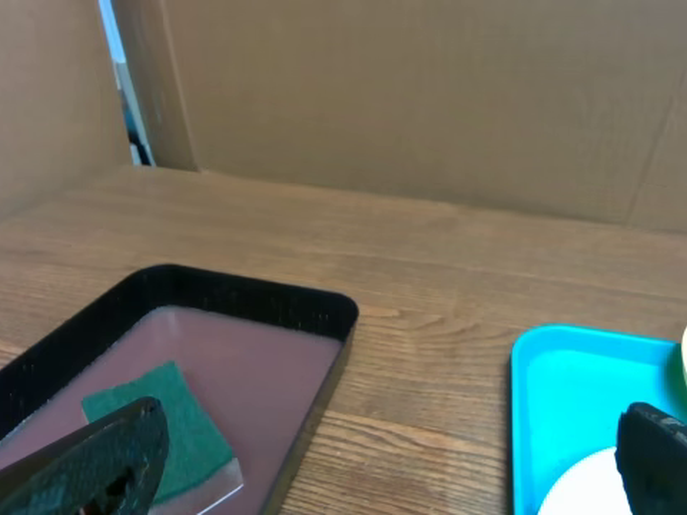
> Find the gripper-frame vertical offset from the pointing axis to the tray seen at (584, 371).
15.7 cm down.
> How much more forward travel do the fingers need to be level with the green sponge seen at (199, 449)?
10.3 cm.
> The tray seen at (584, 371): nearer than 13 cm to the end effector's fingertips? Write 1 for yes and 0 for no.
0
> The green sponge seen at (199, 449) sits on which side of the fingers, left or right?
Left.
